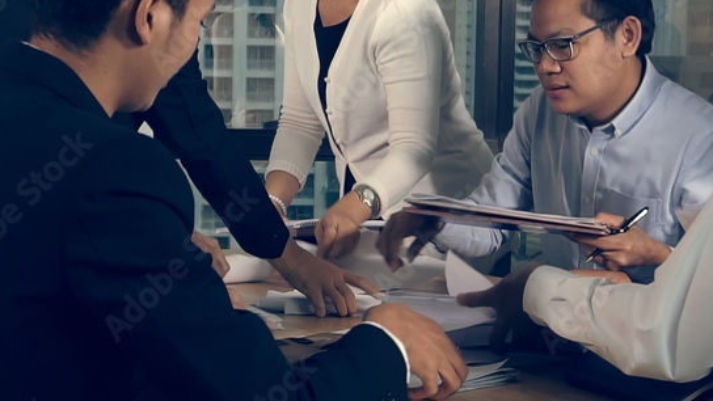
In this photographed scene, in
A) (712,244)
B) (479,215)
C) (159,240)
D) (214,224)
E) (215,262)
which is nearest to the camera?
(159,240)

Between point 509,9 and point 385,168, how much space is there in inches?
76.1

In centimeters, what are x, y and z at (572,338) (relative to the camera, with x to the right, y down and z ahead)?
(26, 17, 148)

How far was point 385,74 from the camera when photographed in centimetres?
284

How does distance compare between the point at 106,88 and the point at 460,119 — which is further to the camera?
the point at 460,119

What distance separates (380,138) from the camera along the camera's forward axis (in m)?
2.95

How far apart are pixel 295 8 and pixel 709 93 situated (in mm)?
2244

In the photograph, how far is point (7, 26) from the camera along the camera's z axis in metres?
1.57

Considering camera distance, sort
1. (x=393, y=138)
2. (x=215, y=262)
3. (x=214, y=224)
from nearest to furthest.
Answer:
(x=215, y=262) → (x=393, y=138) → (x=214, y=224)

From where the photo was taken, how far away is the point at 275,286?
223 cm

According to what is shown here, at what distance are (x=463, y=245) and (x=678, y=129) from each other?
0.47 meters

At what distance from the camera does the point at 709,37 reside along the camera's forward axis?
475cm

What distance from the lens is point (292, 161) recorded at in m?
3.07

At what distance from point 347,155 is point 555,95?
85 cm

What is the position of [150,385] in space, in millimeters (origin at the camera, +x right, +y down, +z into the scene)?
(-251, 226, 1480)

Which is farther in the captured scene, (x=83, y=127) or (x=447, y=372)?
(x=447, y=372)

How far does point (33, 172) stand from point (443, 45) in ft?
6.48

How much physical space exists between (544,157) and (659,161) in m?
0.32

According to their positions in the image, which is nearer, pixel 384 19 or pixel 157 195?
pixel 157 195

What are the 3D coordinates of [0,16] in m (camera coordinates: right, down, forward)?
(-0.47, -0.24, 1.58)

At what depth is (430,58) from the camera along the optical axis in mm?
2856

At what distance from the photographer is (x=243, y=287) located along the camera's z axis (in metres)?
2.20

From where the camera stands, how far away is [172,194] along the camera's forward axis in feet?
3.33
